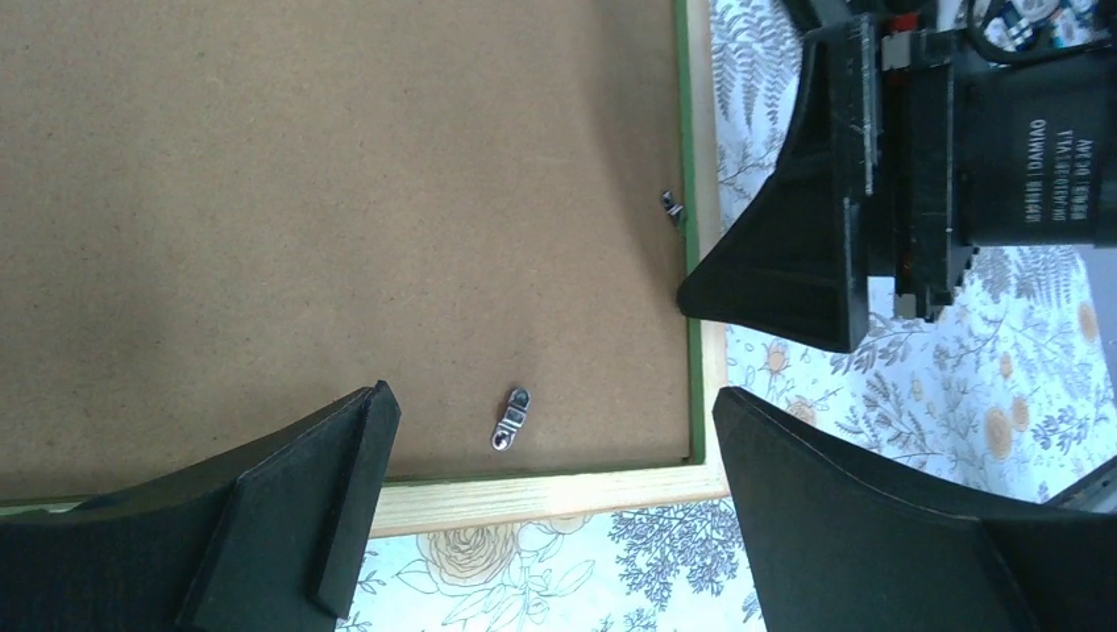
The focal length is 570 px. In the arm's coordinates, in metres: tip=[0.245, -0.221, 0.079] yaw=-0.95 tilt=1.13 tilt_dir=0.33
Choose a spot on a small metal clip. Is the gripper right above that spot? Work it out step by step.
Small metal clip: pixel (510, 424)
Spot straight below the gripper: (466, 400)
Gap right in the image ≈ 0.017 m
Gap up in the image ≈ -0.009 m
Image right, in the arm's axes = (cos(yaw), sin(yaw)) = (cos(-0.95), sin(-0.95)) = (0.582, -0.813)
Image up, in the arm's axes = (-sin(yaw), cos(yaw)) = (0.813, 0.582)
Move = gap right × image right + gap up × image up = 0.017 × (0.582, -0.813) + (-0.009) × (0.813, 0.582) = (0.003, -0.019) m
New position = tip + move = (0.245, -0.221) + (0.003, -0.019) = (0.248, -0.240) m
Distance to move = √(0.003² + (-0.019)²) = 0.019 m
Lined up (within 0.02 m)? 0.019 < 0.02, so yes
